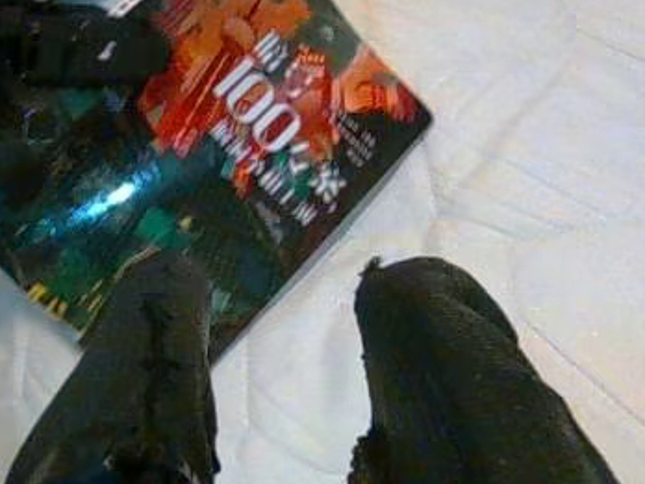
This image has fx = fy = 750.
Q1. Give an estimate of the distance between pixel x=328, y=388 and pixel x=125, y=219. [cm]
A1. Approx. 11.9 cm

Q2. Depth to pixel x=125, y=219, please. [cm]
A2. Approx. 34.0 cm

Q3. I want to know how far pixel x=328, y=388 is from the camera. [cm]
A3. Approx. 32.6 cm

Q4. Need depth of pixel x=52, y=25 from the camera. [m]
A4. Approx. 0.275 m

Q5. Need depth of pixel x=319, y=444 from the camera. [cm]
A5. Approx. 31.4 cm

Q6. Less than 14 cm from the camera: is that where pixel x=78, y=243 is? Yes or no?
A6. No

